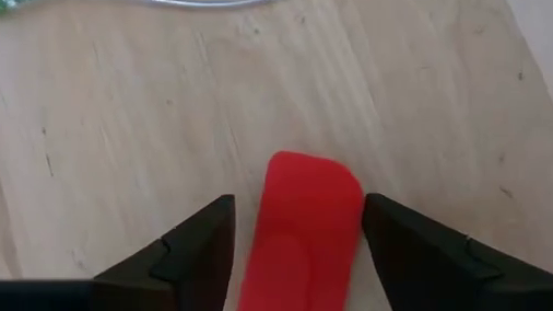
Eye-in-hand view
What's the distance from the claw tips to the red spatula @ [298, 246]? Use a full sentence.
The red spatula @ [298, 246] sits 1.3 cm from the gripper's fingertips.
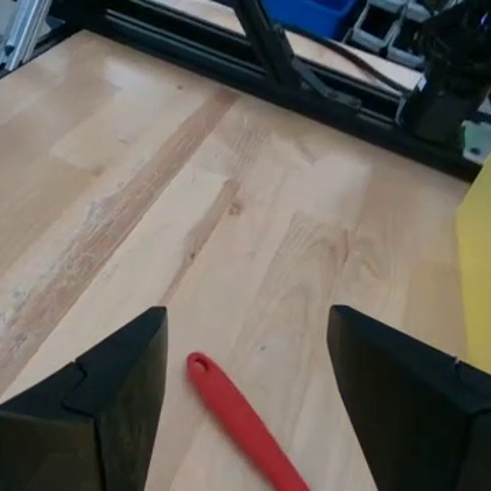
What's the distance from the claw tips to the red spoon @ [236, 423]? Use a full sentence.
The red spoon @ [236, 423] sits 13.2 cm from the gripper's fingertips.
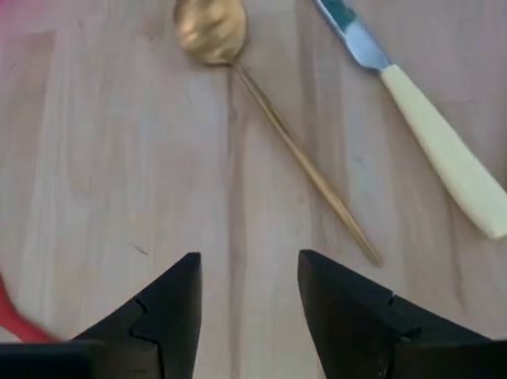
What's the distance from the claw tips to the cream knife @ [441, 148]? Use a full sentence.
The cream knife @ [441, 148] sits 13.5 cm from the gripper's fingertips.
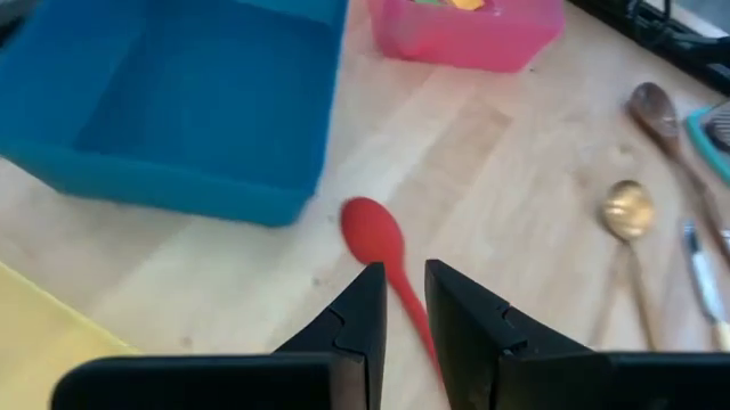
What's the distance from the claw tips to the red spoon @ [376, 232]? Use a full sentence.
The red spoon @ [376, 232] sits 16.1 cm from the gripper's fingertips.
